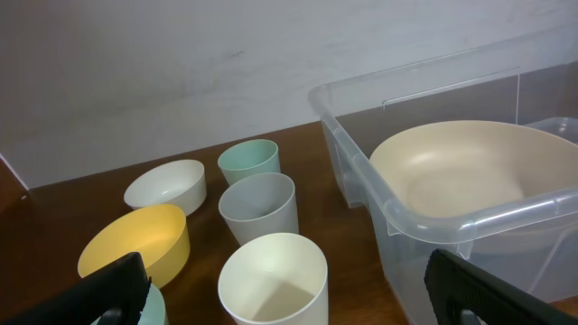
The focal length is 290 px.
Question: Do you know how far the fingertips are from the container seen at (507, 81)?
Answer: 443 mm

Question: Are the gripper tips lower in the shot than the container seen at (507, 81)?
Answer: yes

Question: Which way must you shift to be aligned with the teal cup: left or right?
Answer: left

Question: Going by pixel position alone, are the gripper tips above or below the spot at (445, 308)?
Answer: above

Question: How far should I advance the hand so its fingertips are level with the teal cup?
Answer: 290 mm

